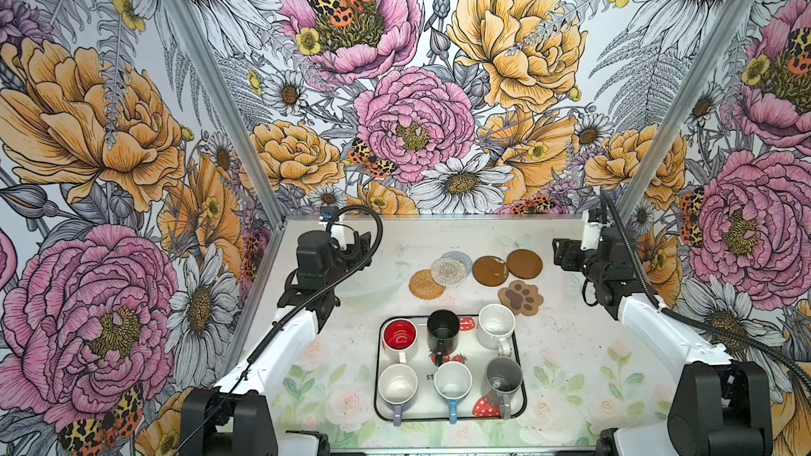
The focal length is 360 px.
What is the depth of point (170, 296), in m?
0.771
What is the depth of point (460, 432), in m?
0.808
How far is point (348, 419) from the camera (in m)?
0.825
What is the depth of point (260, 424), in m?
0.420
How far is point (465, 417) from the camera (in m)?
0.820
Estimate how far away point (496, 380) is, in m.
0.860
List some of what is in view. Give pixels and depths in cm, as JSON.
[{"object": "grey mug", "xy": [504, 376], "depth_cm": 84.9}, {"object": "black mug", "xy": [443, 326], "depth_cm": 92.1}, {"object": "white tray with strawberries", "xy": [409, 382], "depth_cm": 85.4}, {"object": "white mug purple handle", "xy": [398, 383], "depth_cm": 86.0}, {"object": "white mug blue handle", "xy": [453, 382], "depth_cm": 85.7}, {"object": "red interior mug", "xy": [400, 334], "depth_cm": 93.2}]
